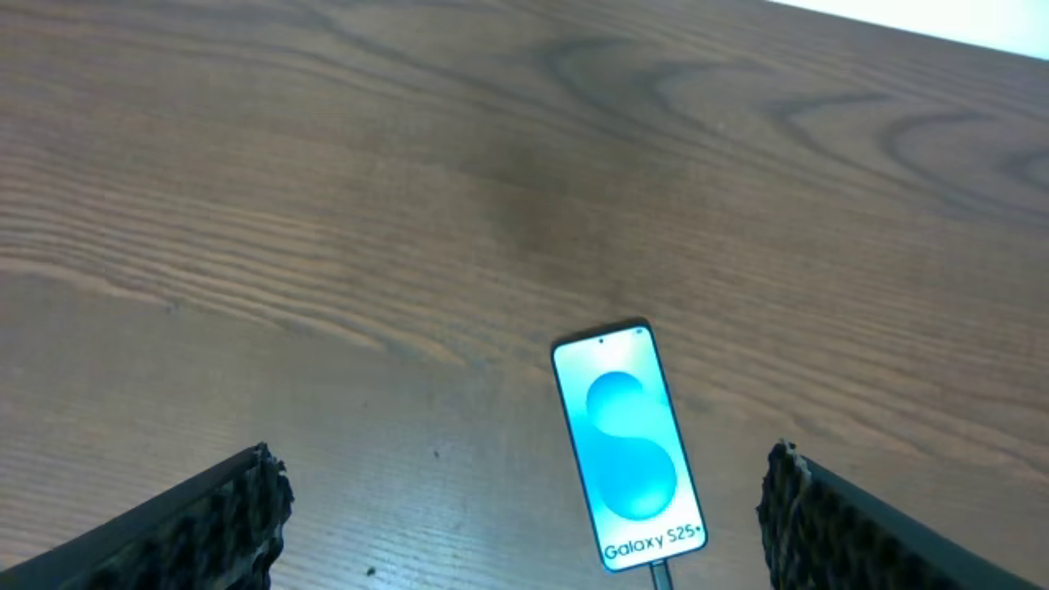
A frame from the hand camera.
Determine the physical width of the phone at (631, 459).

Close to 7.4 centimetres.

